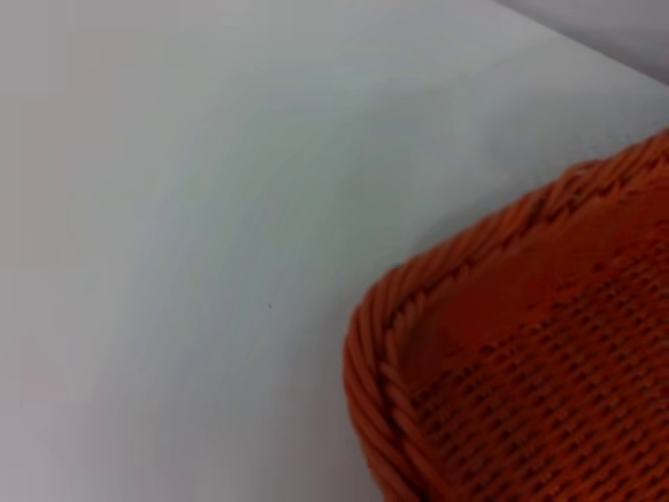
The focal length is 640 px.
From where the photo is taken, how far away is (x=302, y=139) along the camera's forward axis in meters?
0.295

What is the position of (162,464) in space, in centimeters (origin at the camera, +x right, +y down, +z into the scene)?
(-5.8, 7.4, 22.6)

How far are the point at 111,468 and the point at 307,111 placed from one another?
0.176 meters

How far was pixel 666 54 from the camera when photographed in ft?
1.269

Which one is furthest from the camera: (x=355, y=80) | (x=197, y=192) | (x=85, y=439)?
(x=355, y=80)

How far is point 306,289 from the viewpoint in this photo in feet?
0.866

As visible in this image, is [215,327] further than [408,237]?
No

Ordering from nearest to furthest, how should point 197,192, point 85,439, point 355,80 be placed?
point 85,439 → point 197,192 → point 355,80

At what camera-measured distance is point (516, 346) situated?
0.286 m

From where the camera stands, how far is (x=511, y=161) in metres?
0.327

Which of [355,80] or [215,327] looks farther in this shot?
[355,80]

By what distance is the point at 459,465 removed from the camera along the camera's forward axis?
10.09 inches

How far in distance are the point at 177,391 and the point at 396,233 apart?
11.7 cm

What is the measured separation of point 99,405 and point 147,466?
2.8 cm

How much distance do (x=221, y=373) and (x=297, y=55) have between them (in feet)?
0.531

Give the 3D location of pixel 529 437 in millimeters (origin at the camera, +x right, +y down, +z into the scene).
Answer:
(85, 77, 270)

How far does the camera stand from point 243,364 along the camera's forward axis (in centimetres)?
24.8

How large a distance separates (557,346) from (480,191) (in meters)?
0.081

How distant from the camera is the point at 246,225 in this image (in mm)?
269

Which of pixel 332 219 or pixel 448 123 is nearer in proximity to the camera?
pixel 332 219

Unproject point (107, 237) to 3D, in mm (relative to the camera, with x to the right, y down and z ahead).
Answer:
(-87, -6, 252)

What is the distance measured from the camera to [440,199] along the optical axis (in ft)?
0.994

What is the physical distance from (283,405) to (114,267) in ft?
0.278
